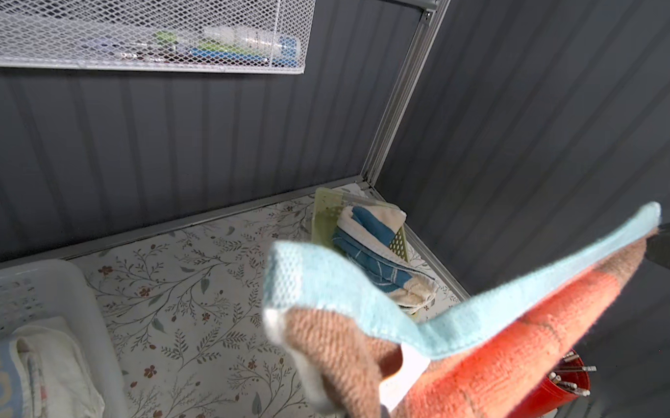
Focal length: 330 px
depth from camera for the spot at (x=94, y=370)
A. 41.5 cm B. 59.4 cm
A.
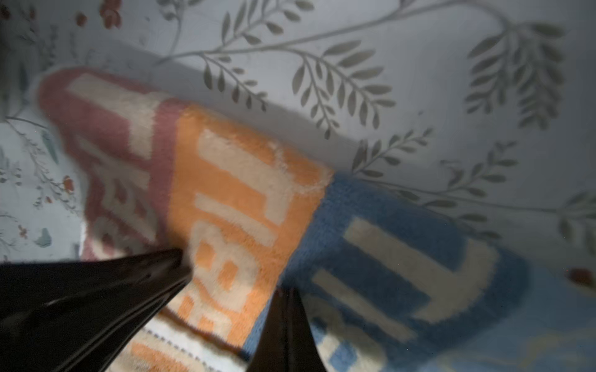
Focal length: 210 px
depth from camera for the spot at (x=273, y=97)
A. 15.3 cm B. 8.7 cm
B.
